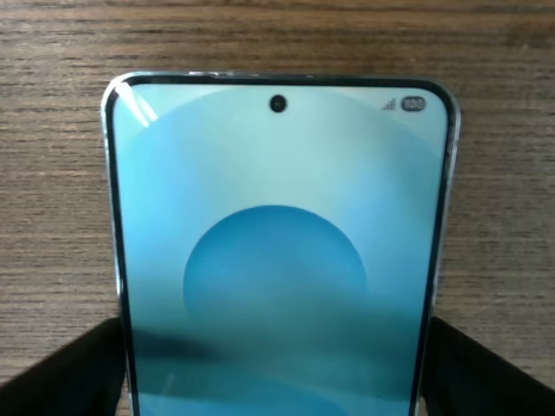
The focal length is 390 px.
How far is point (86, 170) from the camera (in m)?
0.087
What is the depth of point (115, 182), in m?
0.077
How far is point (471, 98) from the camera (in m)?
0.083
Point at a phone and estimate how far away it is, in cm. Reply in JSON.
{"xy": [281, 171], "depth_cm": 7.6}
